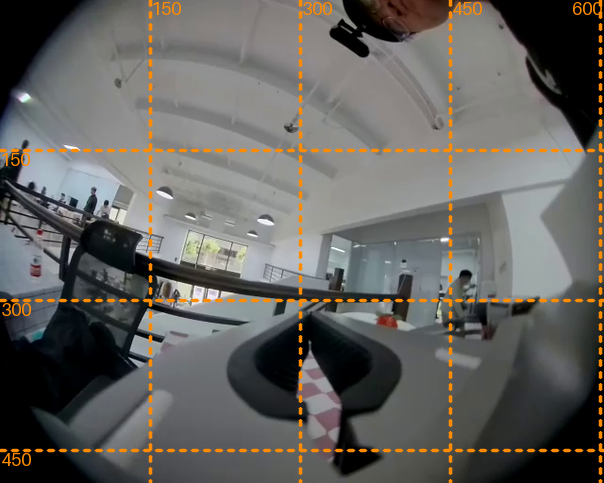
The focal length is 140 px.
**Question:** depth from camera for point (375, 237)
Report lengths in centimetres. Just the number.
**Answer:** 417

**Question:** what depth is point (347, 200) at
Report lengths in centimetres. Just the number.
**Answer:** 299

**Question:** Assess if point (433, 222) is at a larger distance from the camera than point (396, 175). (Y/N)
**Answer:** Y

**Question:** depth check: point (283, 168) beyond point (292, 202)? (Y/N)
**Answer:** N

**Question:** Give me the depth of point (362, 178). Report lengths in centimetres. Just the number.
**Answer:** 271

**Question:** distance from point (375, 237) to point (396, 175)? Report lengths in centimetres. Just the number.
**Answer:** 248

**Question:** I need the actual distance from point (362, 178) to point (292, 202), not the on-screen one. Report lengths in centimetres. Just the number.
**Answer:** 281

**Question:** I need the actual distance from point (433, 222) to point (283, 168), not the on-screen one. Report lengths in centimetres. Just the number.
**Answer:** 414

